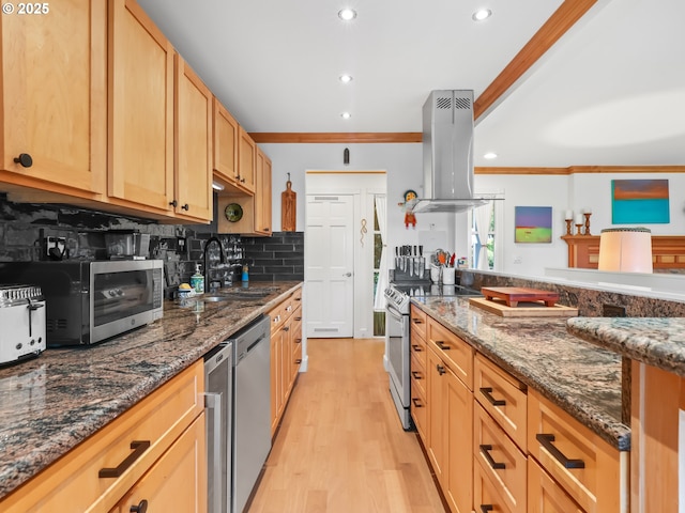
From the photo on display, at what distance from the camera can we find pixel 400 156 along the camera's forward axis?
3646mm

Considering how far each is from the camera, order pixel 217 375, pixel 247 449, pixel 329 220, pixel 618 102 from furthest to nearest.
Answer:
pixel 329 220 → pixel 618 102 → pixel 247 449 → pixel 217 375

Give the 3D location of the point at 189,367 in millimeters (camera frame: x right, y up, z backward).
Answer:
(-465, -338, -1054)

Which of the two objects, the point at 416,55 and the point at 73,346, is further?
the point at 416,55

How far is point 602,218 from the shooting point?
521 cm

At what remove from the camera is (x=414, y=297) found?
2.34 meters

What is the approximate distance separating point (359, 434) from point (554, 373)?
1763mm

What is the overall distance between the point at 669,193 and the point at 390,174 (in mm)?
4715

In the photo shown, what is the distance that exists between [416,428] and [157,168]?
2.13 metres

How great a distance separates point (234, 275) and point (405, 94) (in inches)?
91.1

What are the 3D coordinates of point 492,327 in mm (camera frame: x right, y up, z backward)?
(603, -285, -1385)

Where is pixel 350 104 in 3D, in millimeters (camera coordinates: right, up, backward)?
(68, 1289, -2918)

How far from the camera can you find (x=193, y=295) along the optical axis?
7.83ft

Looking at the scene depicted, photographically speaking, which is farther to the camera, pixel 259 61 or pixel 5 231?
pixel 259 61

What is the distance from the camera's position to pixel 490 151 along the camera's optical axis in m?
4.47

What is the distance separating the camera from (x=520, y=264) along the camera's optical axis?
5.25 m

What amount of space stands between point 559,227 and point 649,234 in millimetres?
2978

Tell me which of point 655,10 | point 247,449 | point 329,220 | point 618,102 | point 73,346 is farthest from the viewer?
point 329,220

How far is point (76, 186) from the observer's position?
105cm

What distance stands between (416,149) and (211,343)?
3.12m

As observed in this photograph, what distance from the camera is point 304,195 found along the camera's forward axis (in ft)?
12.2

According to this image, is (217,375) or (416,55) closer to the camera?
(217,375)

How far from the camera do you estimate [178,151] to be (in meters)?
1.69
